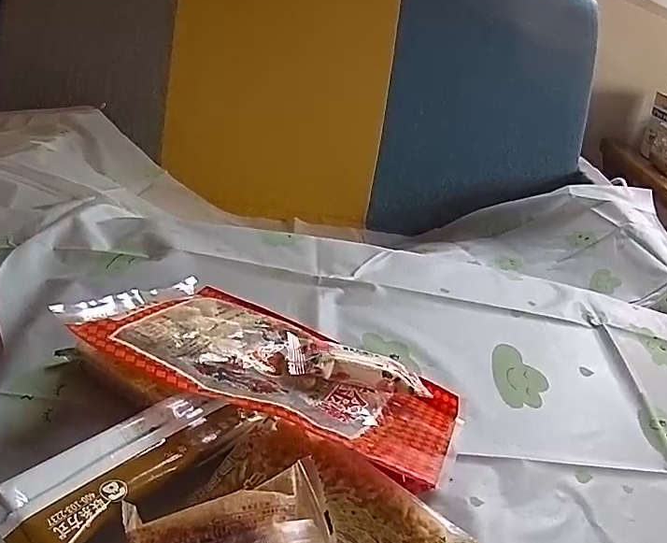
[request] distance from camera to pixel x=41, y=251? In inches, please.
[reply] approx. 16.3 inches
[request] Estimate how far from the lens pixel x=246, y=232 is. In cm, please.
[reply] approx. 50.4 centimetres
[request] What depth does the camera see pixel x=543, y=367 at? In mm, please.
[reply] approx. 409 millimetres
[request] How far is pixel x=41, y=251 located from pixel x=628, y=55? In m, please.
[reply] approx. 1.339 metres
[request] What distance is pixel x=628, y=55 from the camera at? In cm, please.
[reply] approx. 120.4 centimetres
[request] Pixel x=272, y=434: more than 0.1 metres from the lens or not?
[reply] yes
